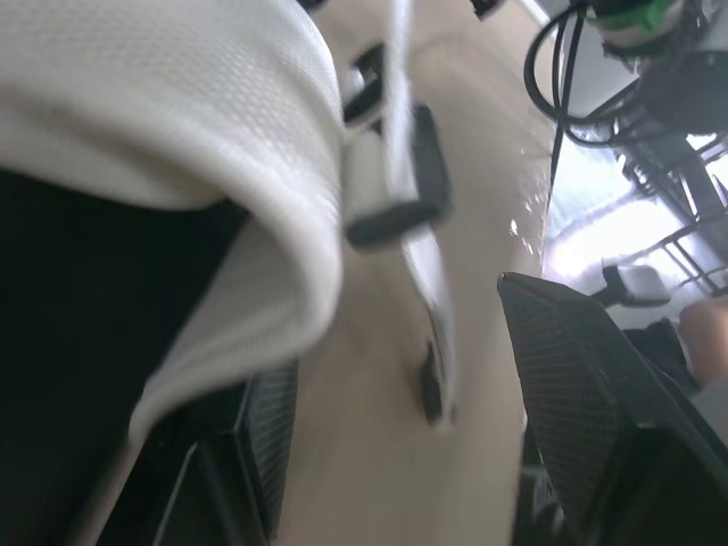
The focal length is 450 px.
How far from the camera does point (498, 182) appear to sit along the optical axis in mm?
280

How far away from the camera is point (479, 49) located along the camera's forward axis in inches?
14.35

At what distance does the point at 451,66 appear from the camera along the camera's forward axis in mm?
317

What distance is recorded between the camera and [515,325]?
9.3 centimetres

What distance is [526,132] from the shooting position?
0.338 meters

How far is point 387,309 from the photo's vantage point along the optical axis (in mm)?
175

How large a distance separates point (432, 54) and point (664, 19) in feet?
0.443

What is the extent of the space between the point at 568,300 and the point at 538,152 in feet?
0.941

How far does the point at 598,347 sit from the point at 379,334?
107mm

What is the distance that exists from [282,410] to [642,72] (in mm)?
286

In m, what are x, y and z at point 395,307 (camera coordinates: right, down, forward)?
(0.011, 0.015, 0.178)

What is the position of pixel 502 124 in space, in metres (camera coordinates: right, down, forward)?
(0.096, -0.104, 0.321)

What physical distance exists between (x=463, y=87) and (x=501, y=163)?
0.211 ft

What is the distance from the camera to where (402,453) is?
0.146 meters

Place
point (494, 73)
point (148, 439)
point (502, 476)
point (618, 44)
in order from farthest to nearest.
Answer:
1. point (494, 73)
2. point (618, 44)
3. point (502, 476)
4. point (148, 439)

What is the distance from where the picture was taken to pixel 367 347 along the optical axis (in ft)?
0.526

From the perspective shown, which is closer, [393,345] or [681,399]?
[681,399]

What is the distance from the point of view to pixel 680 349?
2.723 feet

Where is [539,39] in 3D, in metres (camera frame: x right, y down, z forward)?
(0.105, -0.142, 0.273)

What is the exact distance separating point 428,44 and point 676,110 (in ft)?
0.526

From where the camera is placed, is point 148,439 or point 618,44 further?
point 618,44

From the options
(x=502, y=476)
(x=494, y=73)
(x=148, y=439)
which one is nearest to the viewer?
(x=148, y=439)

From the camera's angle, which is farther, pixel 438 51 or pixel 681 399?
pixel 438 51
